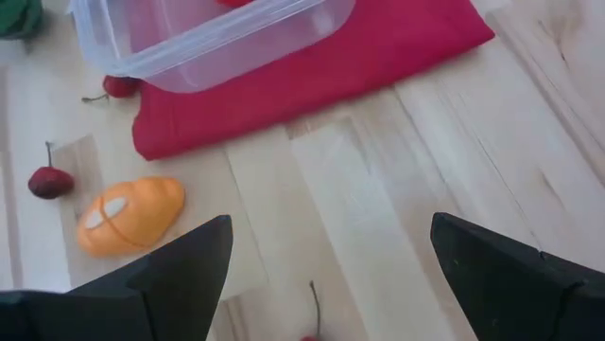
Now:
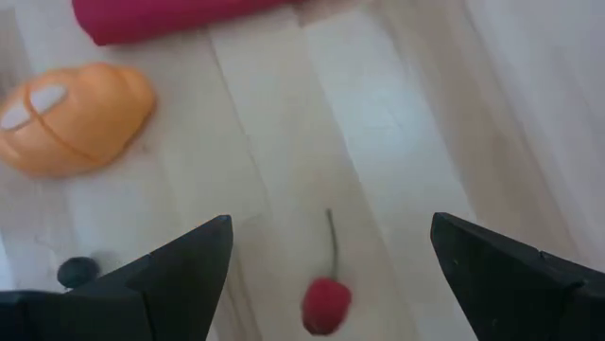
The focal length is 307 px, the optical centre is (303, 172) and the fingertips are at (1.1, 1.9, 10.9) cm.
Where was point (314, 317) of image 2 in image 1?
out of view
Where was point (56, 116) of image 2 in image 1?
[119, 219]
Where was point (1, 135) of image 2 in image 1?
[84, 233]
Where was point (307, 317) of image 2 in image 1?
out of view
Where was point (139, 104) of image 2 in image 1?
[174, 204]
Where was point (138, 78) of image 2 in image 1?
[174, 184]
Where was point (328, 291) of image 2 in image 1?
out of view
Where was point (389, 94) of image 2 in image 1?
[357, 188]
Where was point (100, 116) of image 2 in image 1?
[148, 215]
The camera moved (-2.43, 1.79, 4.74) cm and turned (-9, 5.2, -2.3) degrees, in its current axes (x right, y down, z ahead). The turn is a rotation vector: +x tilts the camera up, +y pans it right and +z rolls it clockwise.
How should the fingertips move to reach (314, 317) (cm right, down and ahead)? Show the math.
Match in image 1: out of view, so can't triangulate
Depth ≈ 12.2 cm
Right of the camera = (x - centre x) × depth / focal length = (314 - 303) × 12.2 / 307 = 0.4 cm
Down from the camera = (y - centre y) × depth / focal length = (317 - 172) × 12.2 / 307 = 5.8 cm
From the fingertips = (right, down, depth) - fingertips = (0.4, 5.8, 12.2) - (1.1, 1.9, 10.9) = (-0.7, 3.9, 1.3) cm
Between the fingers? no
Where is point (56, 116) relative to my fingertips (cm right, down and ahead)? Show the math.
Match in image 1: (119, 219)
Lens distortion: small
Corrected for the turn = (119, 219) rotated by (9, -5.2, 2.3) degrees = (80, 163)
Parallax in y = 163 - 116 = 47 px
Pixels from centre = 163 - 172 = -9 px
Depth = (focal length × move down - pixels from centre × move ahead) / parallax = (307 × 1.79 - (-9) × 4.74) / 47 = (549.53 - (-42.66)) / 47 = 592.19 / 47 = 12.6 cm
Right of the camera ≈ -10.3 cm
Down from the camera ≈ -2.3 cm
From the fingertips = (right, down, depth) - fingertips = (-10.3, -2.3, 12.6) - (1.1, 1.9, 10.9) = (-11.4, -4.2, 1.7) cm
Between the fingers? no
